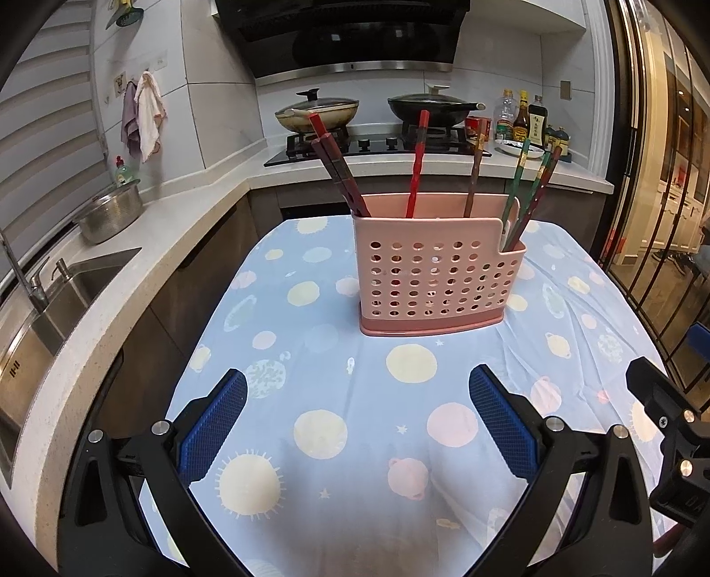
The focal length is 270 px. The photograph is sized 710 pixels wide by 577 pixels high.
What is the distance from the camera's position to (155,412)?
0.35m

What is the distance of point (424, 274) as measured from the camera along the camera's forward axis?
0.847 ft

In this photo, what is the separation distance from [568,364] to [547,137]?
1132 millimetres

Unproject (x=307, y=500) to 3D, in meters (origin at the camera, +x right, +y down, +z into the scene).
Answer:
(-0.040, 0.177, 0.175)

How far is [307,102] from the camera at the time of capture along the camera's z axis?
32.15 inches

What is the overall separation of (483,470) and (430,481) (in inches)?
1.93

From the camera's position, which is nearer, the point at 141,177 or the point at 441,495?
the point at 441,495

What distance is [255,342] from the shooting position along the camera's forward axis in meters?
0.32

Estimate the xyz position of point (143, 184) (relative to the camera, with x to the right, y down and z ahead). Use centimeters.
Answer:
(-77.8, -38.1, 72.3)

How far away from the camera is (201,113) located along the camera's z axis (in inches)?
25.09

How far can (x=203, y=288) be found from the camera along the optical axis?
55.3 centimetres

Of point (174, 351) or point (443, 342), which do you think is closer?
point (443, 342)

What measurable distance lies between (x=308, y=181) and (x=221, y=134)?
16.47 inches

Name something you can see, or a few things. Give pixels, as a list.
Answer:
- steel sink (65, 301)

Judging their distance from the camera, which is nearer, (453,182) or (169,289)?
(169,289)

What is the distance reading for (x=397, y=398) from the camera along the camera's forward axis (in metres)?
0.25

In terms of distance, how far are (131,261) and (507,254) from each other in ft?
2.06

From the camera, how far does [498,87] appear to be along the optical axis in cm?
93.2
